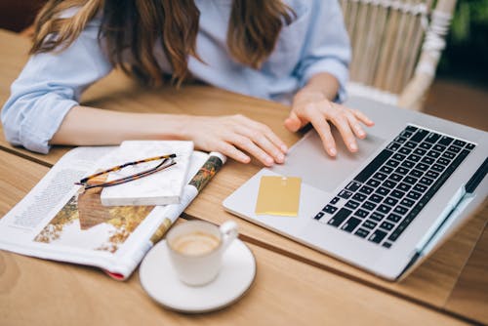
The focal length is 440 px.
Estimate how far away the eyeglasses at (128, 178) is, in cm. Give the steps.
Edge pixels: (76, 184), (176, 155)
Actual size ~ 17.6 cm
Size in the image = sqrt((176 - 76)**2 + (184 - 155)**2) = 104 px
Depth = focal length * actual size / size in the image = 440 * 17.6 / 104 = 74.5 cm
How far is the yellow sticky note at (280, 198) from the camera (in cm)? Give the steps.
Edge pixels: (257, 196), (300, 195)
Actual size ~ 7.0 cm
Size in the image = sqrt((300 - 257)**2 + (196 - 195)**2) = 43 px
Depth = focal length * actual size / size in the image = 440 * 7.0 / 43 = 71.6 cm
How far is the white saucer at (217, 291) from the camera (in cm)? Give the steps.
Edge pixels: (139, 277), (255, 275)
Actual size ~ 15.0 cm
Size in the image = sqrt((255 - 139)**2 + (277 - 275)**2) = 116 px
Depth = focal length * actual size / size in the image = 440 * 15.0 / 116 = 56.9 cm
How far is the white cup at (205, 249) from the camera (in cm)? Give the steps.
Edge pixels: (165, 238), (235, 238)
Actual size ~ 8.9 cm
Size in the image = 235 - 165 = 70 px
Depth = focal length * actual size / size in the image = 440 * 8.9 / 70 = 55.9 cm
